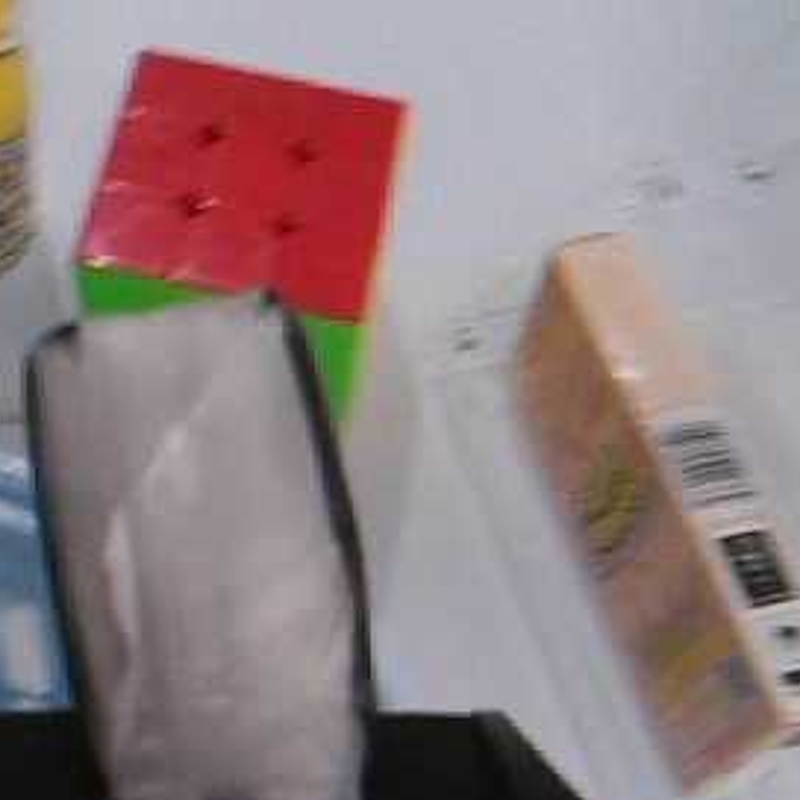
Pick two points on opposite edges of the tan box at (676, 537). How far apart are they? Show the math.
Physical size ≈ 15.3 cm
Opposite edges: (550, 261), (772, 745)
Size in the image = √((772 − 550)² + (745 − 261)²) = 532 px
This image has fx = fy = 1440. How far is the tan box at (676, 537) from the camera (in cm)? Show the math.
Distance from the camera = focal length × physical size / size in the image = 1440 × 15.3 / 532 = 41.4 cm
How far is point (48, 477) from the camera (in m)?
0.10
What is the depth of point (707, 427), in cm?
40.8
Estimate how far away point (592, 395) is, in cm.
43.6
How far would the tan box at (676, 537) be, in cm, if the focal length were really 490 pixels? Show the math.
Distance from the camera = focal length × physical size / size in the image = 490 × 15.3 / 532 = 14.1 cm
